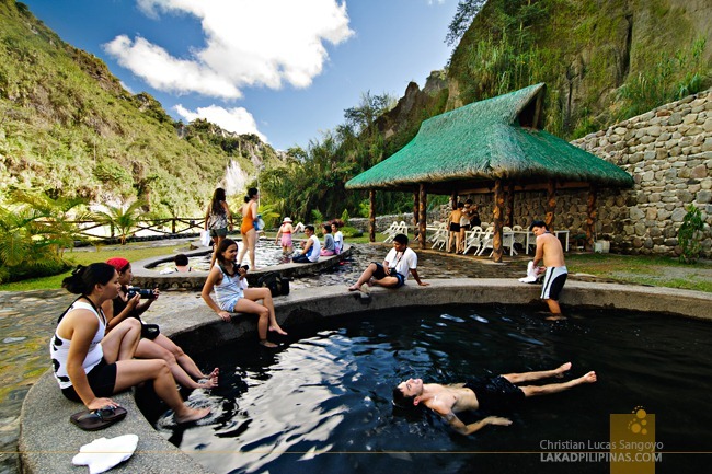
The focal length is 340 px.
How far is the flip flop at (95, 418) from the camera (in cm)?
195.5
